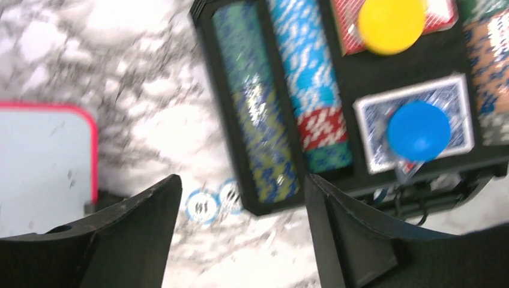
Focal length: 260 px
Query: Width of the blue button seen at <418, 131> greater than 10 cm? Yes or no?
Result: No
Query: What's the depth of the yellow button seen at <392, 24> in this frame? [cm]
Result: 19.8 cm
